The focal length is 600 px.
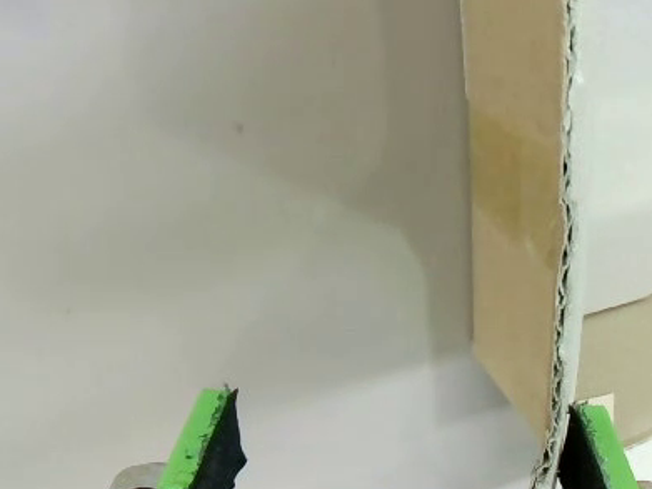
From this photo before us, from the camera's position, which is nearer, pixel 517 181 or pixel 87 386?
pixel 517 181

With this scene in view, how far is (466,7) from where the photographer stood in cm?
25.1

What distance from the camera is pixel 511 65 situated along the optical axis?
21.5cm

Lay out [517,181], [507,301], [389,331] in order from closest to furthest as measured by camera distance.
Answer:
[517,181] → [507,301] → [389,331]

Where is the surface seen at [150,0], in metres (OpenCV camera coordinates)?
(-0.074, -0.100, 0.231)

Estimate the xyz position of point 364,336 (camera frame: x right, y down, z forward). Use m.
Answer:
(0.020, 0.048, 0.316)

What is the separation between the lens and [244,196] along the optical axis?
273 mm

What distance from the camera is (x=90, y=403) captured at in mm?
297

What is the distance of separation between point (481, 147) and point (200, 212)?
0.131 metres

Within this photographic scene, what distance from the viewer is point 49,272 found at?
0.266 meters

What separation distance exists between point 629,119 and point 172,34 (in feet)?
0.767

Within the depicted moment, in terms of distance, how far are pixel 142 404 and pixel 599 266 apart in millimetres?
267

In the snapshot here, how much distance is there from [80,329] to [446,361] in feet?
0.650

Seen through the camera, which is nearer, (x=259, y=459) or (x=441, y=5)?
(x=441, y=5)

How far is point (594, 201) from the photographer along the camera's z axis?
0.308 meters

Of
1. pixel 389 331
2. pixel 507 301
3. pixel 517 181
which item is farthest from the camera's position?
pixel 389 331

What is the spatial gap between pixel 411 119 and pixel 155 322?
156 millimetres

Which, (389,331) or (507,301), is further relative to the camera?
(389,331)

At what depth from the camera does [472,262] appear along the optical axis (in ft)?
1.025

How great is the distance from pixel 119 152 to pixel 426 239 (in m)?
0.153

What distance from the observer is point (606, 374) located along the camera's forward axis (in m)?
0.292

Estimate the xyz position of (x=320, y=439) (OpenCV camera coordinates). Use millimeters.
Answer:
(-4, 112, 338)

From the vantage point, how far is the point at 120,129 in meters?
0.249
